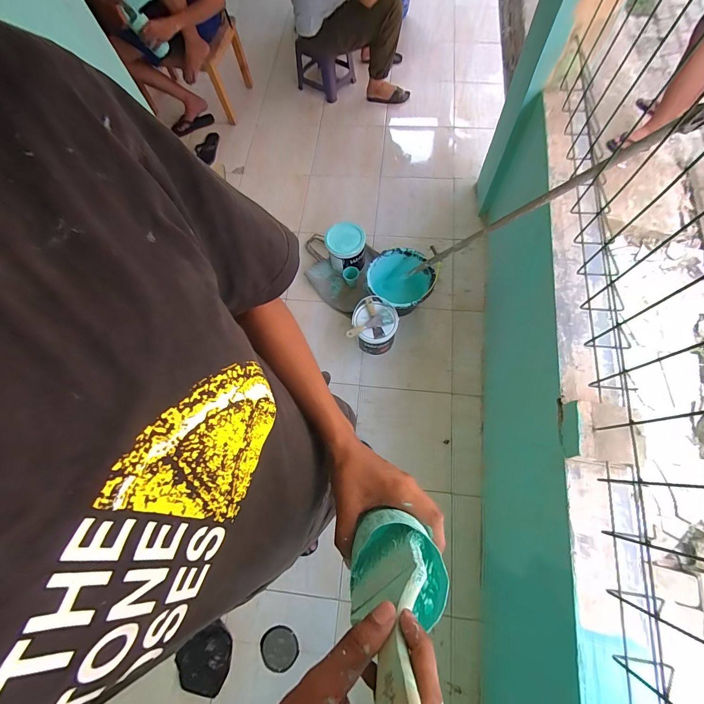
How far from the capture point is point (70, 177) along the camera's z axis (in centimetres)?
16.5

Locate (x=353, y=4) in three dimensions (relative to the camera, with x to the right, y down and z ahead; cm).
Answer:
(0.6, -186.4, 179.1)

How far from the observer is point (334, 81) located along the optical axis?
6.718ft

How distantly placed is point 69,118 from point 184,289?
94 millimetres

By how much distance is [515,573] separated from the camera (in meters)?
1.18

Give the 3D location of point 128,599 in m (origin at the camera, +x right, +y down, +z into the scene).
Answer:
(-0.133, 0.147, 0.199)

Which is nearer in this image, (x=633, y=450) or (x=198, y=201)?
(x=198, y=201)

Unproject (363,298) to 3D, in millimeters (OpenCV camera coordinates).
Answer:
(48, -221, 1376)

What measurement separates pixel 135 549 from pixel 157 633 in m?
0.08

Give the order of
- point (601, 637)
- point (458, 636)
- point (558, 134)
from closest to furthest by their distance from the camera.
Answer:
point (601, 637)
point (558, 134)
point (458, 636)

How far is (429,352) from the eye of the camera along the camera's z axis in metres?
1.48

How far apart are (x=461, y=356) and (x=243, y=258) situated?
4.237 feet

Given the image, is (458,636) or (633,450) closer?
(633,450)

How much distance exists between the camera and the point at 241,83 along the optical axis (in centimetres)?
221.3

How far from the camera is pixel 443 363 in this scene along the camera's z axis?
146.1cm

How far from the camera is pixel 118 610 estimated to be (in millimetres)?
194

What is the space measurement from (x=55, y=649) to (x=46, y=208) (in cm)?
21.9

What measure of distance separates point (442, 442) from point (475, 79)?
2386 millimetres

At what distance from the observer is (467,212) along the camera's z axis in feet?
5.61

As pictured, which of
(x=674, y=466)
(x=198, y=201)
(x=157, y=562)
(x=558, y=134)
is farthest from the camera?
(x=674, y=466)

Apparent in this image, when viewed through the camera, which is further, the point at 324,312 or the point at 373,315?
the point at 324,312

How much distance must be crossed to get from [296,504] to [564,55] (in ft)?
5.10

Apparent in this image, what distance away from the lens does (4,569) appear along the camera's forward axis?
0.15 meters
